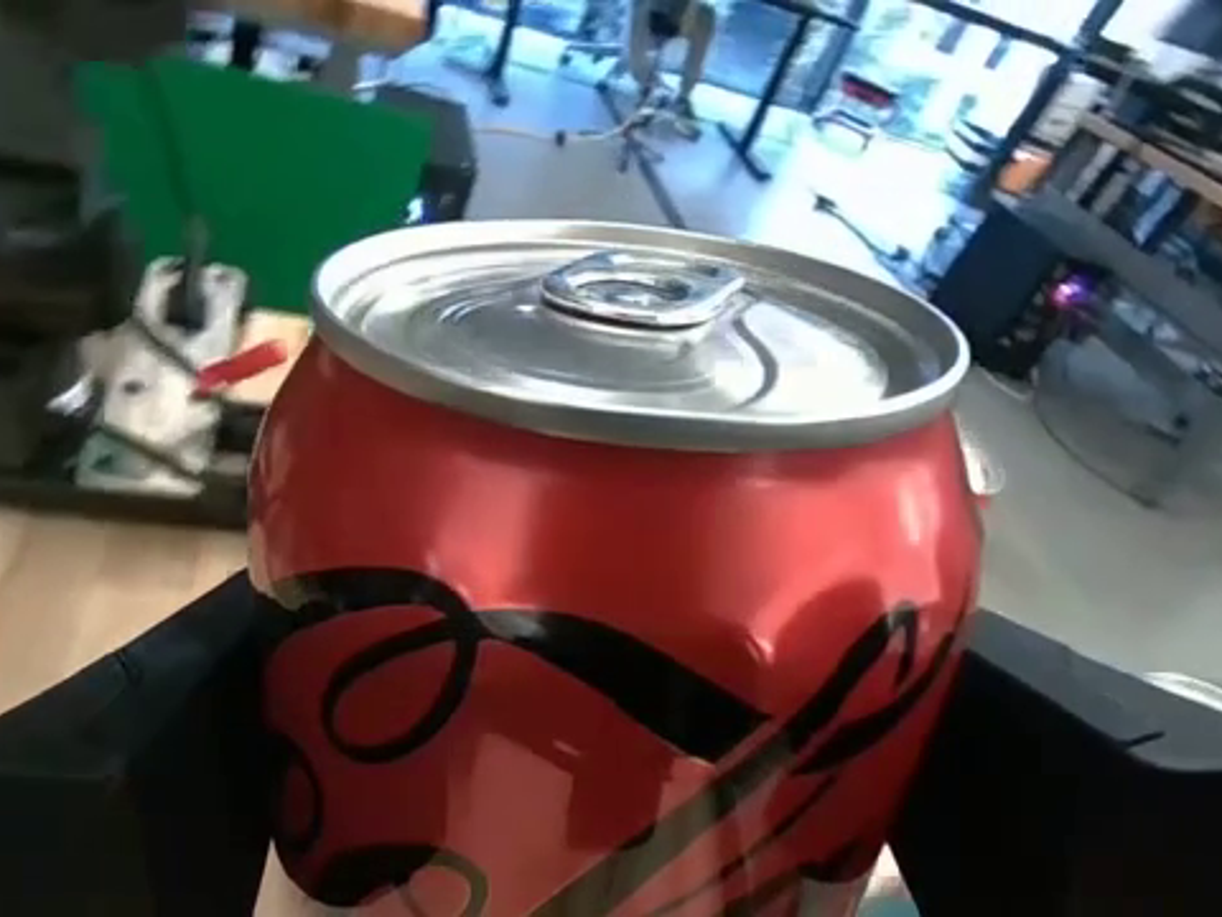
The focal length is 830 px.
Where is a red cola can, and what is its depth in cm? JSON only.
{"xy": [617, 523], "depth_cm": 6.3}
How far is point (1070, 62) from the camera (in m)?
3.38
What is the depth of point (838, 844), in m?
0.07
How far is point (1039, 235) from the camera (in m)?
2.76
